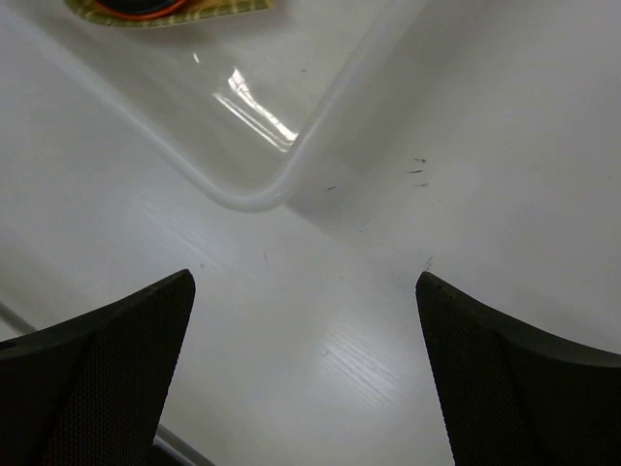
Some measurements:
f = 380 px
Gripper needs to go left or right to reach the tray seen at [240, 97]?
I'd say left.
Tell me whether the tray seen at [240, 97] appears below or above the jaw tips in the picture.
In the picture, the tray seen at [240, 97] is above the jaw tips.
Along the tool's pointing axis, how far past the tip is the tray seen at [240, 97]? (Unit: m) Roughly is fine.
I'd say 0.25 m.
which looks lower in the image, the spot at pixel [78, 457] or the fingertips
In the image, the spot at pixel [78, 457] appears lower than the fingertips.
